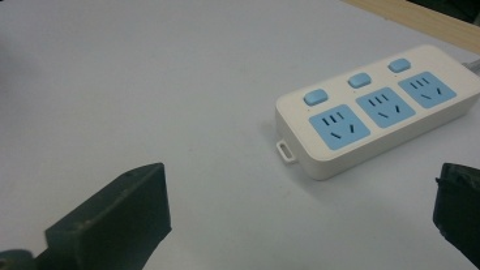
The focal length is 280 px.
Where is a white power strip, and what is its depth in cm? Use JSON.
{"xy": [352, 115], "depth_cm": 21.1}
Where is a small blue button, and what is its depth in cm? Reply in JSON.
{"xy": [360, 80], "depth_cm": 22.8}
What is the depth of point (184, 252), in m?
0.186
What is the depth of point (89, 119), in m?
0.256
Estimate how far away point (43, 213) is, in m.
0.204
